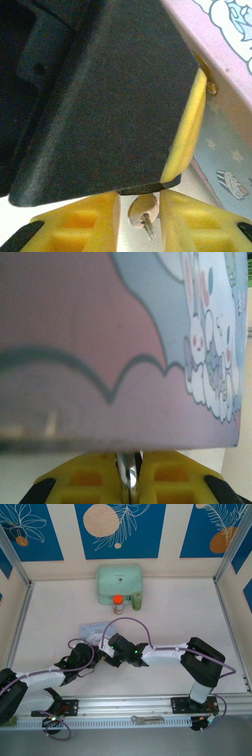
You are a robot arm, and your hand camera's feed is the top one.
How far must the end effector travel sideways and vertically to aim directly at the key @ <145, 212>? (in mm) Digits only. Count right and down as positive.
Answer: 2, 4
At what distance from the camera does the key @ <145, 212> appear? (in mm) Digits only.
Answer: 92
